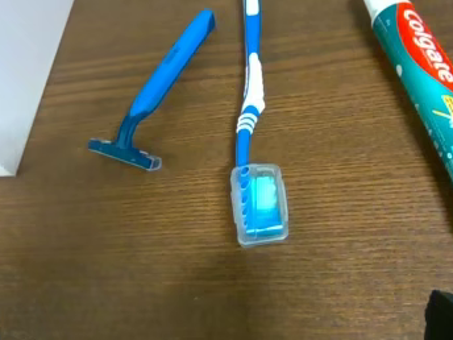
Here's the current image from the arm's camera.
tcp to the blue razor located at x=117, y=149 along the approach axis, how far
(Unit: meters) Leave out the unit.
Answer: 0.14
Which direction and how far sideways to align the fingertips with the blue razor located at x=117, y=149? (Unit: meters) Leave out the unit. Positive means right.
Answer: -0.05
